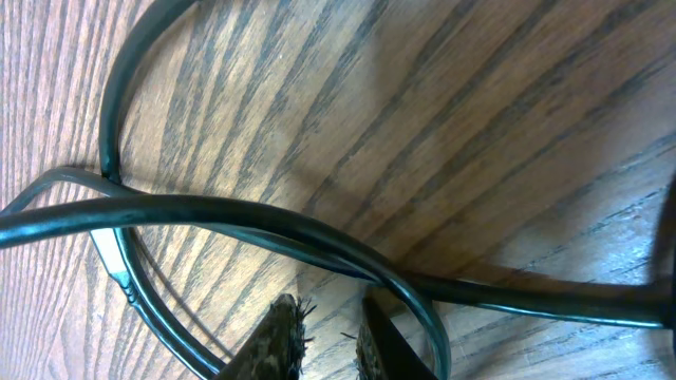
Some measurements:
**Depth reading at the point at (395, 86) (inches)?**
Approx. 2.6 inches

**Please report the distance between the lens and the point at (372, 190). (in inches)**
Approx. 3.1 inches

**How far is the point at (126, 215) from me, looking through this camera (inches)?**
Approx. 2.6 inches

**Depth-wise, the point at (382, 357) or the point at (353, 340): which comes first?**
The point at (382, 357)

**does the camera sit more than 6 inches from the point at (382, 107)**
No

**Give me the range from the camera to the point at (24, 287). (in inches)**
Approx. 7.9 inches

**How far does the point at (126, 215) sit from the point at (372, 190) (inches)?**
Approx. 2.0 inches

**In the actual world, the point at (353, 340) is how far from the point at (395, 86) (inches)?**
Approx. 3.0 inches

